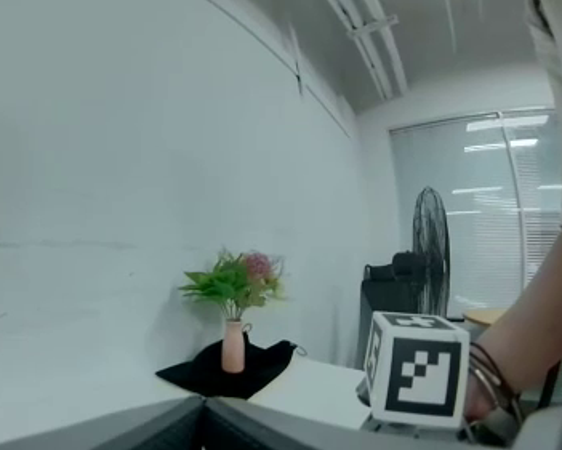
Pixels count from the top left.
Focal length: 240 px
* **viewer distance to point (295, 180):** 47.1 in
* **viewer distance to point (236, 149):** 33.2 in
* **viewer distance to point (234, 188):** 31.7 in
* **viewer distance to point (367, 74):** 106.9 in
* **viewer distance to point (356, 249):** 78.9 in
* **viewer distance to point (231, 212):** 30.4 in
